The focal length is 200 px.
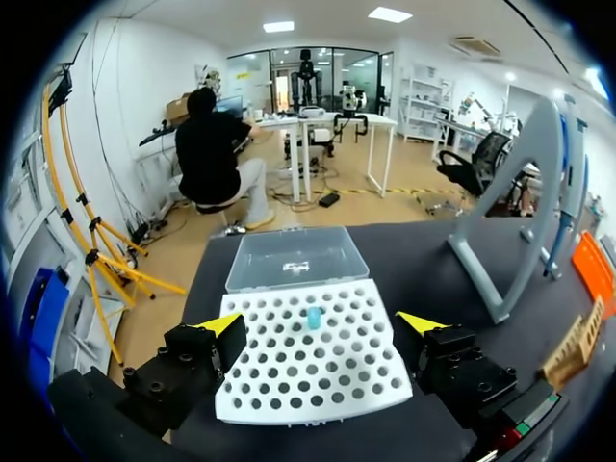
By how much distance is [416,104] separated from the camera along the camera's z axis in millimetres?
3251

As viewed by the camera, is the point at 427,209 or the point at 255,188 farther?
the point at 427,209

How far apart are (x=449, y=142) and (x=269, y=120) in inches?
174.90

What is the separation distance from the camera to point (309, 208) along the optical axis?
1.738 metres

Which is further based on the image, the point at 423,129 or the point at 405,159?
the point at 423,129

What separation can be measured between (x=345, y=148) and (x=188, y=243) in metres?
2.648

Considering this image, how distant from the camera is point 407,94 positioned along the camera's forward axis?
317.7cm

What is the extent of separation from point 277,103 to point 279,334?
5662 mm

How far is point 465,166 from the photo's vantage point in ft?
3.909

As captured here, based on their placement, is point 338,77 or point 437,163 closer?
point 437,163

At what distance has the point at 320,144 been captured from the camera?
2746mm

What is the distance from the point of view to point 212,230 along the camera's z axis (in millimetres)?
1553

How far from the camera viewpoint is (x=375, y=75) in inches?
154.61

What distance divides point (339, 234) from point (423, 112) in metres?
4.699

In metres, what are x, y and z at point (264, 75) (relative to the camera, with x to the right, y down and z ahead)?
(-1.373, -4.194, 3.784)

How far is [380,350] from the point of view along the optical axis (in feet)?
0.409

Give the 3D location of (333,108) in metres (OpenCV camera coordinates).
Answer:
(0.393, -3.467, 4.525)

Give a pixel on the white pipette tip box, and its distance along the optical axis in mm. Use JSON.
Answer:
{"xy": [318, 380], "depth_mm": 109}
